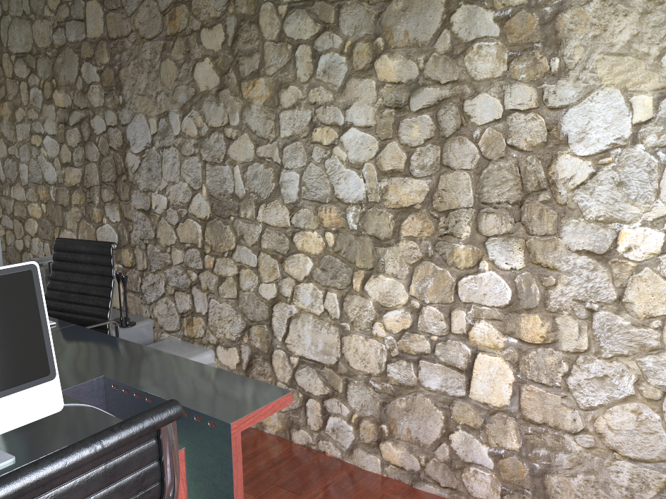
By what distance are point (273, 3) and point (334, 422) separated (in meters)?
1.98

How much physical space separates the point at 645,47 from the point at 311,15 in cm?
138

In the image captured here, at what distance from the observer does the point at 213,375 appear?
7.03ft

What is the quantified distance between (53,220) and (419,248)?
2864mm

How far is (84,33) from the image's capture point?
3726 millimetres

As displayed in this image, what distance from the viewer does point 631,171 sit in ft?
6.66

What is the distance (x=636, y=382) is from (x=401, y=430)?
1017mm

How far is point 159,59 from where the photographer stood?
3.35 metres

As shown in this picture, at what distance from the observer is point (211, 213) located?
329cm

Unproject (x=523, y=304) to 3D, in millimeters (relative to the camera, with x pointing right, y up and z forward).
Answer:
(709, -203, 2335)

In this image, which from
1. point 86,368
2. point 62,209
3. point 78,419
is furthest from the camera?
point 62,209

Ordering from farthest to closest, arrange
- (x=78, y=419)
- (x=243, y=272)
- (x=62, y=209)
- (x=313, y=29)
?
(x=62, y=209), (x=243, y=272), (x=313, y=29), (x=78, y=419)

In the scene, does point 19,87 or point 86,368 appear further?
point 19,87

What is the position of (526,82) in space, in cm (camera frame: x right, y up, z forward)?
(68, 59, 218)

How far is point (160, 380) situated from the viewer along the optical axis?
211 centimetres

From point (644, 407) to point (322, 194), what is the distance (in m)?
1.51

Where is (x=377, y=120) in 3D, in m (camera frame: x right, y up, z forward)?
(0.19, 0.54, 2.58)

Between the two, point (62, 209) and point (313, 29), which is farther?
point (62, 209)

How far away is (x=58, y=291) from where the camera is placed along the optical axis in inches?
128

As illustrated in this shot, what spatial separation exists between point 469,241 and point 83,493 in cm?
167

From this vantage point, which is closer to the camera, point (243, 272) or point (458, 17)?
point (458, 17)

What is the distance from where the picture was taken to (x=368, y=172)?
2.66 m

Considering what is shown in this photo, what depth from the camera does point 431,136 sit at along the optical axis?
245 cm
